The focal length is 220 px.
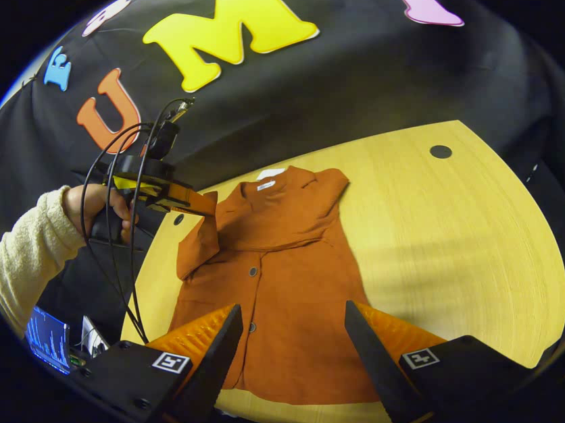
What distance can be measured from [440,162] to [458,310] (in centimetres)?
35.0

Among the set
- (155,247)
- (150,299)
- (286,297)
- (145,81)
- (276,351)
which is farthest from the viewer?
(155,247)

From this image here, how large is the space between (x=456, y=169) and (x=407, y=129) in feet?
0.791

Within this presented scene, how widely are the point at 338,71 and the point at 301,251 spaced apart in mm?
450

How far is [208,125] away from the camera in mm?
524

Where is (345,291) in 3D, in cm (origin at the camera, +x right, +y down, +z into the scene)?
(9.3, 13.7, 29.7)

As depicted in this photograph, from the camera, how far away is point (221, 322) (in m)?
0.115

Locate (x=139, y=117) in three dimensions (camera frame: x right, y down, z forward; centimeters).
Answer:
(-42.7, -31.9, 48.3)

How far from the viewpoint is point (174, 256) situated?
1.972ft

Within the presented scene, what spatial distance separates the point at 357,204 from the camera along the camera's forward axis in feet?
1.366

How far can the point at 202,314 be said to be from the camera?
38.1 centimetres

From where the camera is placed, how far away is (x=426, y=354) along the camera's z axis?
0.057 meters

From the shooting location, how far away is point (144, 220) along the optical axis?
932 millimetres

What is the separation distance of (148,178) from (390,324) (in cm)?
29.7

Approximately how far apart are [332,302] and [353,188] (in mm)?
277

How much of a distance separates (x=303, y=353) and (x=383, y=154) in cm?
51.1

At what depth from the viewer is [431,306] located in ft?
0.718

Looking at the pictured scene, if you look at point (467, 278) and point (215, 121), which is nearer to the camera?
point (467, 278)

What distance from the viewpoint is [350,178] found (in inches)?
18.87

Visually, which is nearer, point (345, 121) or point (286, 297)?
point (286, 297)

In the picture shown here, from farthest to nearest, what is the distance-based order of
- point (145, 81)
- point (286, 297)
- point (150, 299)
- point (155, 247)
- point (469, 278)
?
1. point (155, 247)
2. point (150, 299)
3. point (145, 81)
4. point (286, 297)
5. point (469, 278)

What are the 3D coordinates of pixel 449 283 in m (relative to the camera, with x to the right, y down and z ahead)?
(0.236, 0.114, 0.225)

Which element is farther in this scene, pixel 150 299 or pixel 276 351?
pixel 150 299
